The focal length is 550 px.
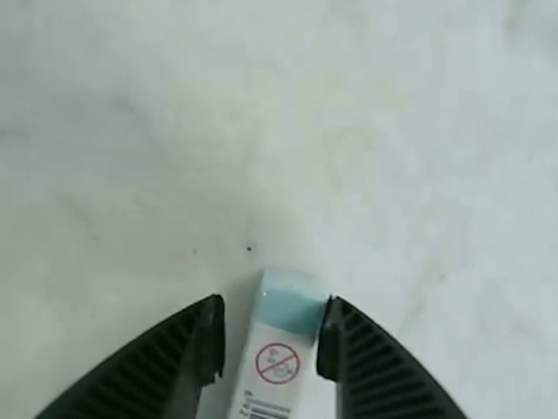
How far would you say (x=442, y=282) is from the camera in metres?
0.159

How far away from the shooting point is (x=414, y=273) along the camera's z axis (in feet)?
0.517

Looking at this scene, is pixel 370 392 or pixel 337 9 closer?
pixel 370 392

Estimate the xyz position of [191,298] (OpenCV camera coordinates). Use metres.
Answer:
(-0.026, 0.026, 0.160)

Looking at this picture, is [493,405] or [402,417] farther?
[493,405]

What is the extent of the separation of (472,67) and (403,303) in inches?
2.65

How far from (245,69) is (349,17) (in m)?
0.030

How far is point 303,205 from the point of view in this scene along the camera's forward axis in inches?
6.07

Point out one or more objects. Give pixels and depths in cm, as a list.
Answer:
- barcode (268,418): 13.1 cm

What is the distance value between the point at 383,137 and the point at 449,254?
0.125ft

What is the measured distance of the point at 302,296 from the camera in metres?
0.133

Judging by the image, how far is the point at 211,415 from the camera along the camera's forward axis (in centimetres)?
16.3

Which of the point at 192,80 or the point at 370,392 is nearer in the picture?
the point at 370,392

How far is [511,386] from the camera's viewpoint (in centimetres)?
16.6

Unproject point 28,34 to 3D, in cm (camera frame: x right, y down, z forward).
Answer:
(-6.8, -4.7, 14.8)

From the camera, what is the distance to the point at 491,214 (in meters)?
0.155

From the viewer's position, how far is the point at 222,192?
15.4cm
